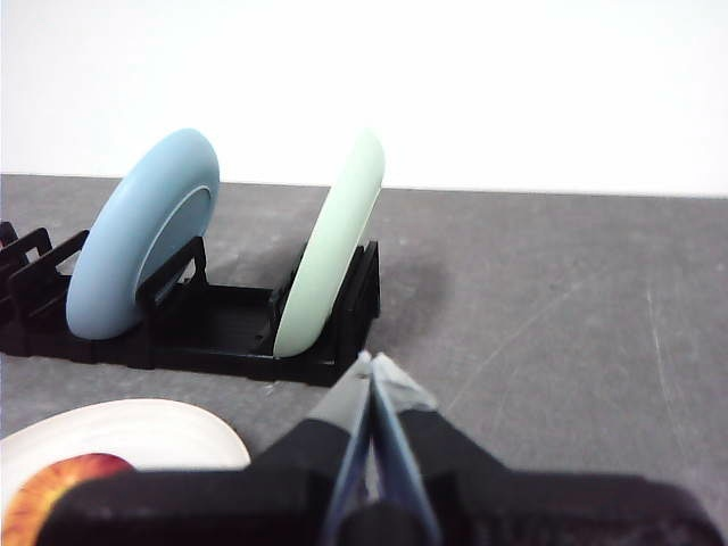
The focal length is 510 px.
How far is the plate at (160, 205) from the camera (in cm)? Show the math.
True size ≈ 18.4 cm
Edge pixels: (72, 330), (209, 142)
Size in the image = √((209 - 72)² + (330 - 142)²) = 233 px
Distance from the camera = focal length · true size / size in the image = 510 · 18.4 / 233 = 40.3 cm
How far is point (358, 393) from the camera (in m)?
0.107
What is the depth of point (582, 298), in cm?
52.1
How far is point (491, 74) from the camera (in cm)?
72.9
